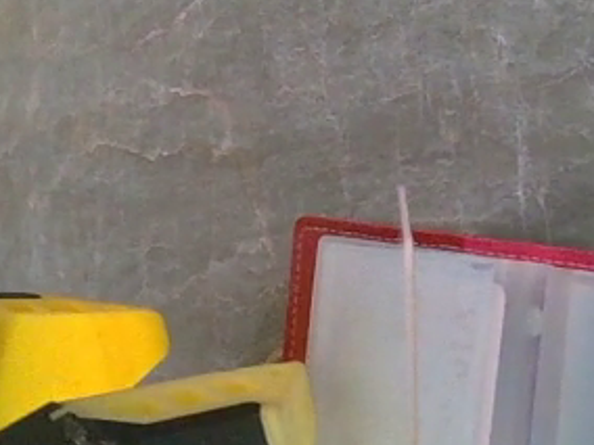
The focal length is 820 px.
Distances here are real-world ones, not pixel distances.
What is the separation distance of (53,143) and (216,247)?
13.6 centimetres

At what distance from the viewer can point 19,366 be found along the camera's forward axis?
9.00 inches

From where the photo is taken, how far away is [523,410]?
0.17 m

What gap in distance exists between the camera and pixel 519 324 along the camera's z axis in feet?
0.54

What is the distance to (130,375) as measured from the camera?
0.815ft

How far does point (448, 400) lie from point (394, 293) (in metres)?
0.03

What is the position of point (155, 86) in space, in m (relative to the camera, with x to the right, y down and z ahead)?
(-0.049, -0.047, 0.303)

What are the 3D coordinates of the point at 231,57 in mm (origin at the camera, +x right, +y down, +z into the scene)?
(-20, -51, 266)

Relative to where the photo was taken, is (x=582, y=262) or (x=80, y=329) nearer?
(x=582, y=262)

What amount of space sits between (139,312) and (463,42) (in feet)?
0.41

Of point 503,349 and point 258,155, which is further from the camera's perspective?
point 258,155

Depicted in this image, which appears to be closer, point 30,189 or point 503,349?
point 503,349

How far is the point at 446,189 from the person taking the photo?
192mm

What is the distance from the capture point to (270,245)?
0.805 ft

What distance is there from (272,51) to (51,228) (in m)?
0.16

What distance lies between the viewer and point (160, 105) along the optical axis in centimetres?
30.1

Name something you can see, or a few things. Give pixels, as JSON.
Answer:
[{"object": "thin pale sheet", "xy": [396, 383]}]

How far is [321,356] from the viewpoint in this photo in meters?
0.21
